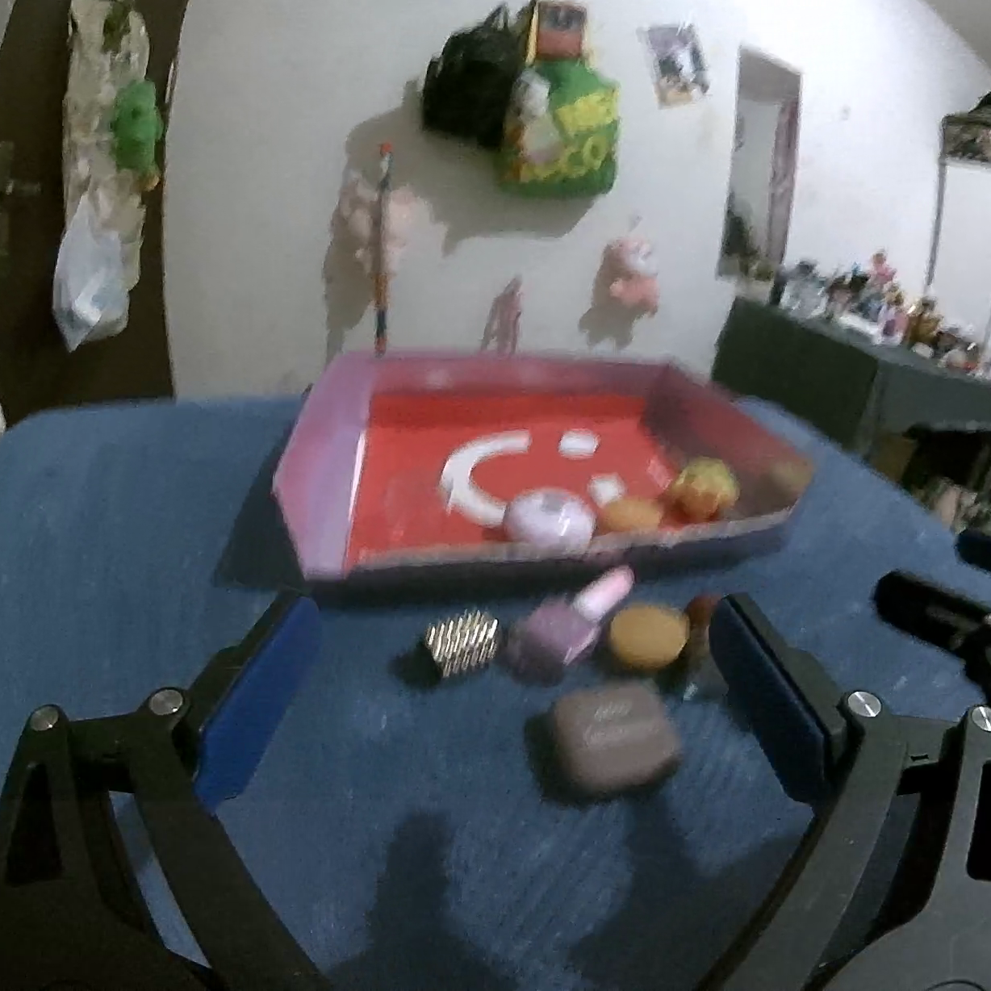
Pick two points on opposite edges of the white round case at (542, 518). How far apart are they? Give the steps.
Actual size ≈ 5.4 cm
Edges: (504, 514), (595, 524)
Size in pixels = √((595 − 504)² + (524 − 514)²) = 92 px
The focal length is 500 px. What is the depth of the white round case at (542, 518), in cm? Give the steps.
Distance from the camera = focal length × actual size / size in pixels = 500 × 5.4 / 92 = 29.3 cm
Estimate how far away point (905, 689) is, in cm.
18.8
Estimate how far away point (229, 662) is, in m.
0.08
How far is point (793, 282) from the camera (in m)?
1.39
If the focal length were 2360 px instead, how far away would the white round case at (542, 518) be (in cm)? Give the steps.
Distance from the camera = focal length × actual size / size in pixels = 2360 × 5.4 / 92 = 138.5 cm
